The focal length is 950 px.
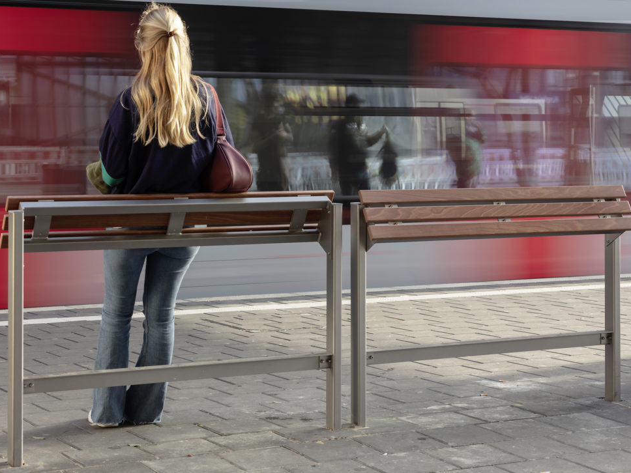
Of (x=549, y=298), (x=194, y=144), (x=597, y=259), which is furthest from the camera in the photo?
(x=597, y=259)

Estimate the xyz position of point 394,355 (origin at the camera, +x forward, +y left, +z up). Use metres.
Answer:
(4.31, -0.36, -0.54)

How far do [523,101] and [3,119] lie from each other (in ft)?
17.3

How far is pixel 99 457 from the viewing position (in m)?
3.81

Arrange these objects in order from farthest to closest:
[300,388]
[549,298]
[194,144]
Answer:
[549,298]
[300,388]
[194,144]

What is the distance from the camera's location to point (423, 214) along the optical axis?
430 centimetres

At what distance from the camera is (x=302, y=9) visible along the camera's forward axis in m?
8.95

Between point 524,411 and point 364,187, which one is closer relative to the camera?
point 524,411

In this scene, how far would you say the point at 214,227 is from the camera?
416 centimetres

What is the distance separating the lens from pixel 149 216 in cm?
387

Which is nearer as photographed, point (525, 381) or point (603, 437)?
point (603, 437)

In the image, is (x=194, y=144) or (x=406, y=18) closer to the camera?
(x=194, y=144)

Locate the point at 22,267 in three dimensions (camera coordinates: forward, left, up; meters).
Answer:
(3.55, 1.10, -0.12)

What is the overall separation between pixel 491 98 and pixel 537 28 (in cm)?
92

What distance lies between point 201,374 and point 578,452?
1.59 m

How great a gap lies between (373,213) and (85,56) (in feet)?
16.0

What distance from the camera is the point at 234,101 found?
28.8ft

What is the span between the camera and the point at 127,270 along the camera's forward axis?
4.15 meters

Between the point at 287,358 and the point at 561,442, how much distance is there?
48.1 inches

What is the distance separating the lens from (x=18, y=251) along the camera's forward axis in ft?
11.8

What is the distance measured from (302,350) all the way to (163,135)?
2.80 m

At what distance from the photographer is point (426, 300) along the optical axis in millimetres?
8779

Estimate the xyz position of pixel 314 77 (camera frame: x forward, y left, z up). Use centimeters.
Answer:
(901, 1, 151)
